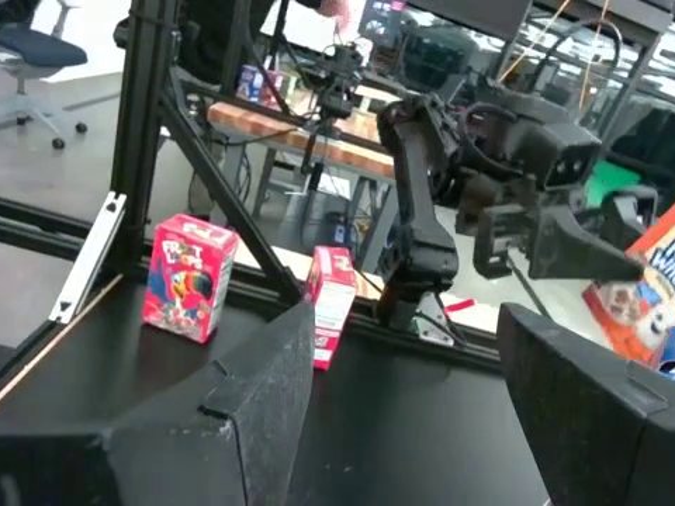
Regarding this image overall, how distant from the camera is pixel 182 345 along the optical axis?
0.507 meters

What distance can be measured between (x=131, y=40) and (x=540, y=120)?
0.429 metres

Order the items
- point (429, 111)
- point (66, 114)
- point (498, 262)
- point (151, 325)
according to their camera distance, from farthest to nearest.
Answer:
point (66, 114) → point (429, 111) → point (151, 325) → point (498, 262)

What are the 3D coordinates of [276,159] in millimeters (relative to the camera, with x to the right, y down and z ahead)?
(-360, -560, 2772)

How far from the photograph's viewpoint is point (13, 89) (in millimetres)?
3184

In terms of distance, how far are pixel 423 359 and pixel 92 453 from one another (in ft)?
1.962

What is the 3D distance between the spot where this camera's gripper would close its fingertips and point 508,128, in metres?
0.369

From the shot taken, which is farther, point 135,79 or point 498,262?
point 135,79

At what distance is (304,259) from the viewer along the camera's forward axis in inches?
28.79

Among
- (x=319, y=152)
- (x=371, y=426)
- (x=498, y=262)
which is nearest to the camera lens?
(x=498, y=262)

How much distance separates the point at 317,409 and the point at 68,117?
349.6 centimetres

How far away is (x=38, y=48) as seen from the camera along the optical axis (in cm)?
279.0

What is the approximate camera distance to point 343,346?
582 millimetres

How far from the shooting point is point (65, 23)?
10.013ft

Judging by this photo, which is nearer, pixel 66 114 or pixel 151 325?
pixel 151 325

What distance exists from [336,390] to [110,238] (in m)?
0.307

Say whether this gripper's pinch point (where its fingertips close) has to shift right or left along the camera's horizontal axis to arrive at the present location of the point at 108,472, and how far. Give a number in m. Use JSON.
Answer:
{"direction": "left", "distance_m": 0.037}

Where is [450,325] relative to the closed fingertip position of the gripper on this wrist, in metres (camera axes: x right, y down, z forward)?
(0.144, 0.086, 0.539)

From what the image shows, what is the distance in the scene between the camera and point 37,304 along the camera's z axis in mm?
1655

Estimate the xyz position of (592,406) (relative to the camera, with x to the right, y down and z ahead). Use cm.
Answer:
(3.9, 2.3, 6.6)

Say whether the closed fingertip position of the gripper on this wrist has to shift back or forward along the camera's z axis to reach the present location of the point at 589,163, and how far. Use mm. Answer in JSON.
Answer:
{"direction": "forward", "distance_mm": 266}

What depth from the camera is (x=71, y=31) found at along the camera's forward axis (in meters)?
3.096

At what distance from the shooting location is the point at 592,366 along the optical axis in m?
0.069

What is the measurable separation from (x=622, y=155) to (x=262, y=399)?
17.943 feet

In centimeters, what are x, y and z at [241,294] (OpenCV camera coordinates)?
(-12.2, 5.3, 59.6)

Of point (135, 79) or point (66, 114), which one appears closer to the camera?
point (135, 79)

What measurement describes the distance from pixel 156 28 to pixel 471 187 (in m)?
0.374
